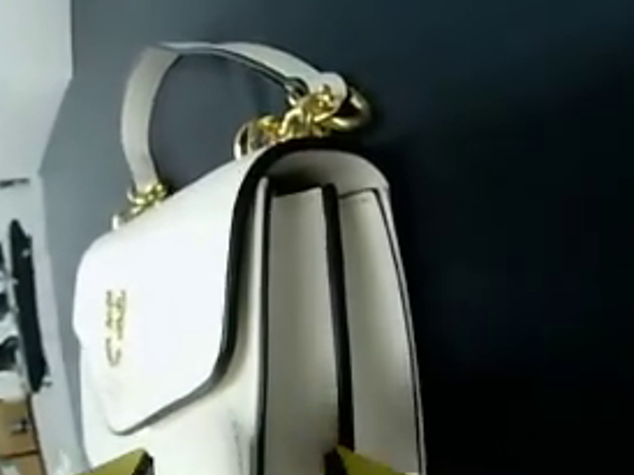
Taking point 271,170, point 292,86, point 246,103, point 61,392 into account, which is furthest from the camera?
point 61,392

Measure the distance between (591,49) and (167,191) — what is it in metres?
0.228

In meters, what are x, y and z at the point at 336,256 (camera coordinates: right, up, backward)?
(0.005, -0.005, -0.126)

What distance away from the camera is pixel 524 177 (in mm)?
106

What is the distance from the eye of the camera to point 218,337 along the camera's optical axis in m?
0.112

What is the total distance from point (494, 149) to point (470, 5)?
0.037 metres

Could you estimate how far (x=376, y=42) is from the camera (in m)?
0.138

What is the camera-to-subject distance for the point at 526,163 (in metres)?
0.105

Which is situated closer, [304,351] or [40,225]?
[304,351]

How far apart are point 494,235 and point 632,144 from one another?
0.135 ft

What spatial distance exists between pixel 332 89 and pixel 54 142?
578mm

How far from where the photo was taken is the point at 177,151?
0.252m

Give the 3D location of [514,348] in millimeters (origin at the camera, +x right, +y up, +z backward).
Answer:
(48, -26, -109)

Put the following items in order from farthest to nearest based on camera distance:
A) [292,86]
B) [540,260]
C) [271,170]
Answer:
1. [292,86]
2. [271,170]
3. [540,260]

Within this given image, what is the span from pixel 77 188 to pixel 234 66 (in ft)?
1.163

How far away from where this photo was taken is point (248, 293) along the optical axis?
0.114m

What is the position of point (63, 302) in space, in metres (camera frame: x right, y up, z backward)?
(-0.349, -0.088, -0.609)

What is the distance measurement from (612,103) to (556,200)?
2.5cm

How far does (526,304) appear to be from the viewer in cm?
10.7

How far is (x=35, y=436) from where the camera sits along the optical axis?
2145 millimetres

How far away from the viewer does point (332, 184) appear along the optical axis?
131 mm

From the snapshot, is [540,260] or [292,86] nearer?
[540,260]

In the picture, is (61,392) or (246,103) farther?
(61,392)
